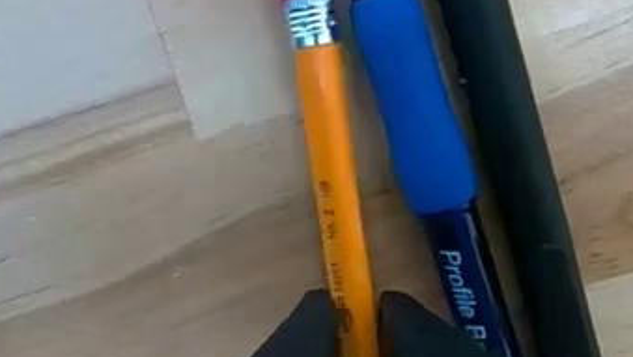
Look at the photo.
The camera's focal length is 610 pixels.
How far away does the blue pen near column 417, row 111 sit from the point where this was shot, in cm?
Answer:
8.8 centimetres or so.
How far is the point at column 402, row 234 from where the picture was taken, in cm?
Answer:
It's about 10.1 centimetres away.
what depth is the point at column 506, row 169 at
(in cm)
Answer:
It's 9.3 centimetres away.
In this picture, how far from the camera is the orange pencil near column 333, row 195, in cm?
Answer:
9.2 centimetres or so.
